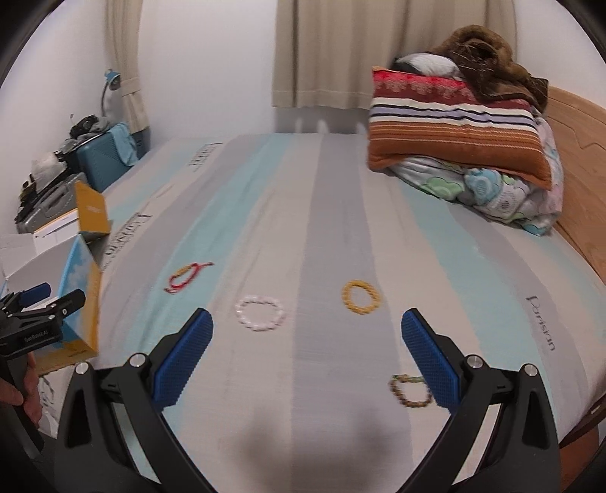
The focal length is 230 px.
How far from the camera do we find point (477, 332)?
0.30 metres

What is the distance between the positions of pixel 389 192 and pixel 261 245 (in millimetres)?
452

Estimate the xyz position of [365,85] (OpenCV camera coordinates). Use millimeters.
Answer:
(253, -732, 856)

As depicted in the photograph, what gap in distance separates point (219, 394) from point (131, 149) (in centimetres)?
138.0

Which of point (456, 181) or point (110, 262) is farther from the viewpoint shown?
point (456, 181)

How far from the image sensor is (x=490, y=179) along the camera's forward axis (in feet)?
1.71

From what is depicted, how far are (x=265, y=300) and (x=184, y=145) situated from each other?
42.70 inches

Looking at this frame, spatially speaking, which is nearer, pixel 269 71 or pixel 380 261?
pixel 380 261

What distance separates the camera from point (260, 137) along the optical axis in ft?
3.43

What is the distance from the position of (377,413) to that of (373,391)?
1.23 inches

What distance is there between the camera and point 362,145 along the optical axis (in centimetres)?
95.9

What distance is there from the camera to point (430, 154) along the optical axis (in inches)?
25.47

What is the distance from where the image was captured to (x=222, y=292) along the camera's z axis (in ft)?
1.23

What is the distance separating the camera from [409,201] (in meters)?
0.67

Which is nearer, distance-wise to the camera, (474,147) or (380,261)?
(380,261)

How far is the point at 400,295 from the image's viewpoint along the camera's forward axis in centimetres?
37.9

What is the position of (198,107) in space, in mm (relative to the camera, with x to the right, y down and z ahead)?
(-608, -759, 1000)
